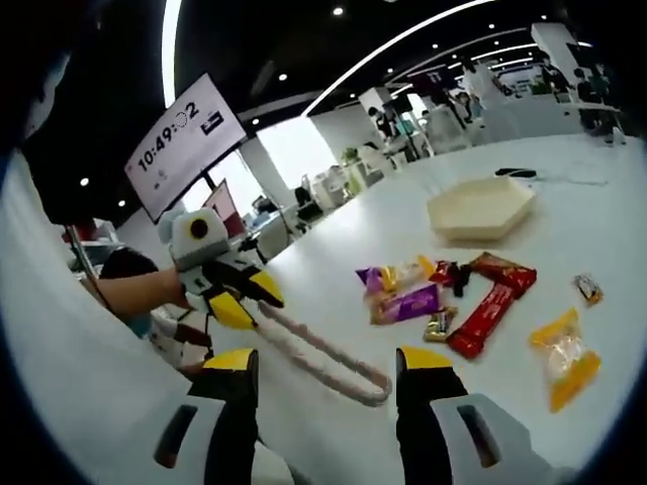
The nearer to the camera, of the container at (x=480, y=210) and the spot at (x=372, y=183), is the container at (x=480, y=210).
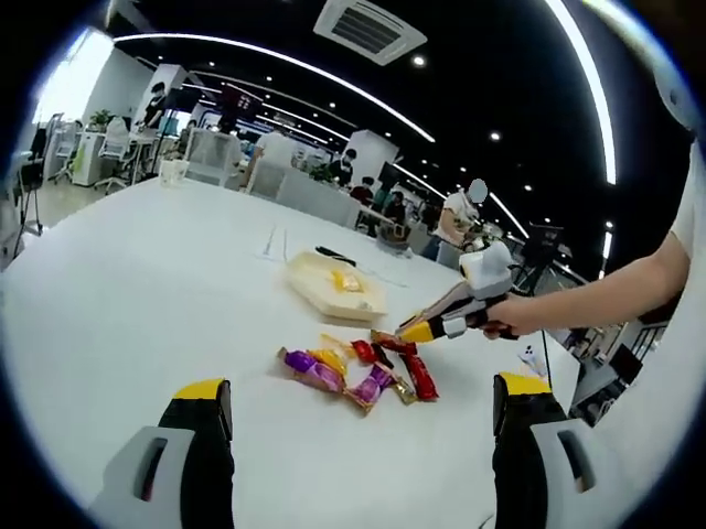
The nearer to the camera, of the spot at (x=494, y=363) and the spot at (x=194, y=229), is the spot at (x=194, y=229).
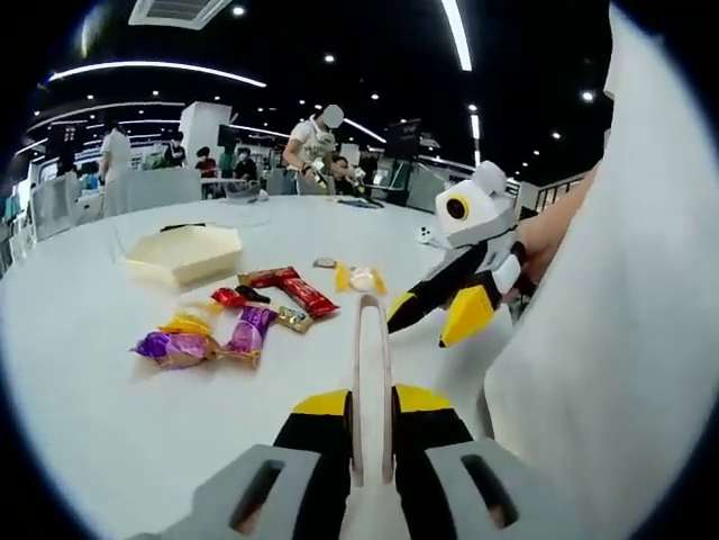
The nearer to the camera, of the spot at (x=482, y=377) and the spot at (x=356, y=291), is the spot at (x=482, y=377).
